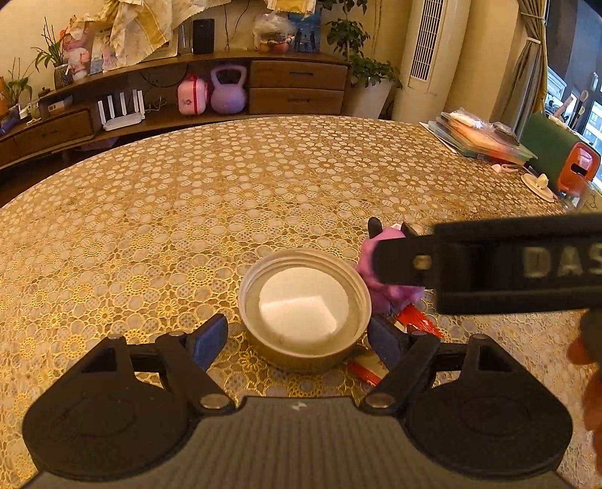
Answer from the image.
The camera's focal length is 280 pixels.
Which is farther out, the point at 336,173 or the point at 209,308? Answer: The point at 336,173.
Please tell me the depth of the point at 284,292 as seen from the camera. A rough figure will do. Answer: Around 165 millimetres.
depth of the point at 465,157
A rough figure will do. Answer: Around 424 millimetres.
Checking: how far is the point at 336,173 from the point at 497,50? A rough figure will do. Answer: Around 1668 millimetres.
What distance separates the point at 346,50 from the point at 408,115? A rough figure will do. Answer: Around 545 millimetres.
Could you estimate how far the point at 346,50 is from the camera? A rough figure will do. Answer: Around 1298 millimetres.
